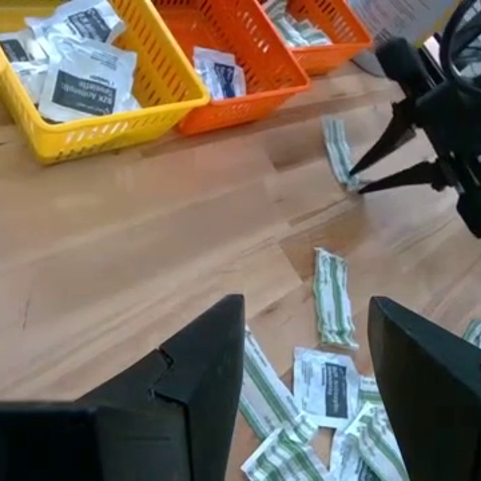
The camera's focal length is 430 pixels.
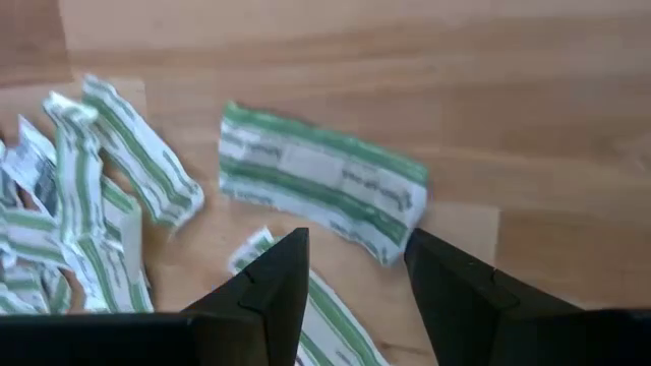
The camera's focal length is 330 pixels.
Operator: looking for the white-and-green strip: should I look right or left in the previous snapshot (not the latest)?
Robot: right
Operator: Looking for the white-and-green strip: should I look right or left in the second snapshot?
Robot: left
